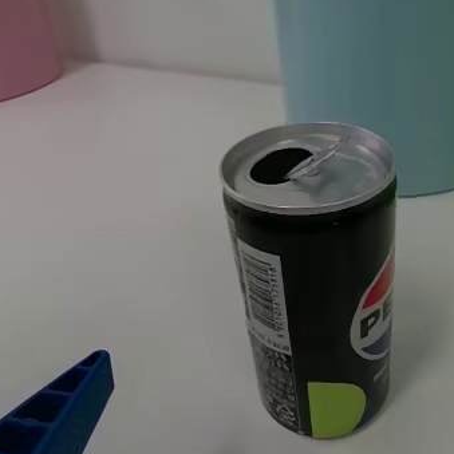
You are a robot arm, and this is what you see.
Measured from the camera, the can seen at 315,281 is 14.7 cm away.
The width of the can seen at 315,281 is 4.8 cm.
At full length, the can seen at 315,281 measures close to 11.2 cm.
